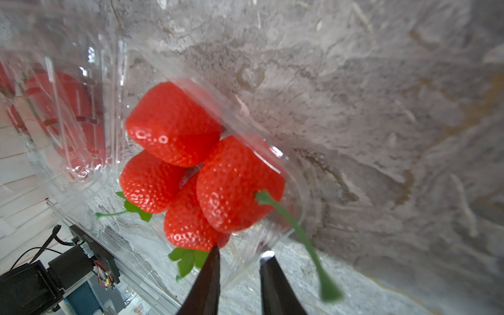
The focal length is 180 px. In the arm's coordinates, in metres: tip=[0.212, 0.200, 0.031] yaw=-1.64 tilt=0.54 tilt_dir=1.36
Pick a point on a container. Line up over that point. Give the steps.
Container: at (77, 148)
Where the gripper would land: (260, 229)
Offset right in the image ≈ -0.153 m
Offset up in the image ≈ 0.032 m
Image right, in the arm's axes = (cos(yaw), sin(yaw)) = (cos(-1.64), sin(-1.64)) = (-0.069, -0.998)
Image up, in the arm's axes = (-sin(yaw), cos(yaw)) = (0.998, -0.069)
Move = offset right × image right + offset up × image up = -0.153 × (-0.069, -0.998) + 0.032 × (0.998, -0.069) = (0.042, 0.150) m
New position = tip + move = (0.212, 0.200) + (0.042, 0.150) = (0.254, 0.350) m
Distance to move = √(0.042² + 0.150²) = 0.156 m
Lined up to begin with (within 0.02 m)? 0.156 ≥ 0.02, so no
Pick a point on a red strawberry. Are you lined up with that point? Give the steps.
Red strawberry: at (235, 174)
Where the gripper would land: (260, 229)
Offset right in the image ≈ -0.003 m
Offset up in the image ≈ 0.046 m
Image right, in the arm's axes = (cos(yaw), sin(yaw)) = (cos(-1.64), sin(-1.64)) = (-0.069, -0.998)
Image up, in the arm's axes = (-sin(yaw), cos(yaw)) = (0.998, -0.069)
Move = offset right × image right + offset up × image up = -0.003 × (-0.069, -0.998) + 0.046 × (0.998, -0.069) = (0.046, 0.000) m
New position = tip + move = (0.212, 0.200) + (0.046, 0.000) = (0.258, 0.200) m
Distance to move = √(0.046² + 0.000²) = 0.046 m
Lined up (within 0.02 m)? 0.046 ≥ 0.02, so no
